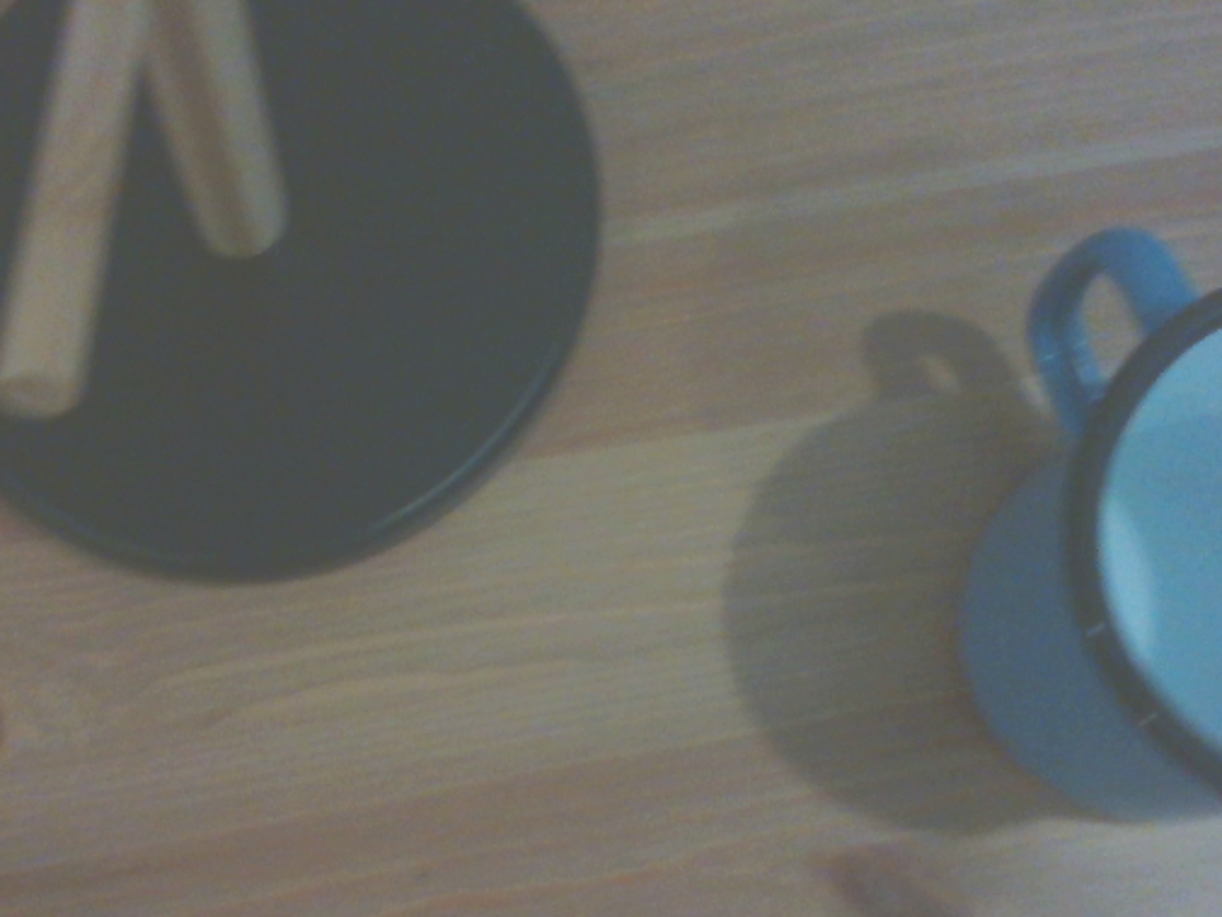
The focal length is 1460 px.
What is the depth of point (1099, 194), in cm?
33.4
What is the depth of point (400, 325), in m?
0.305
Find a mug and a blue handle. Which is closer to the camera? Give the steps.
Mug: at (1109, 603), depth ≈ 23.3 cm
Blue handle: at (1143, 267), depth ≈ 26.3 cm
Depths: 23.3 < 26.3
Closer: mug
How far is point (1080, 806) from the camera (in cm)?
30.3
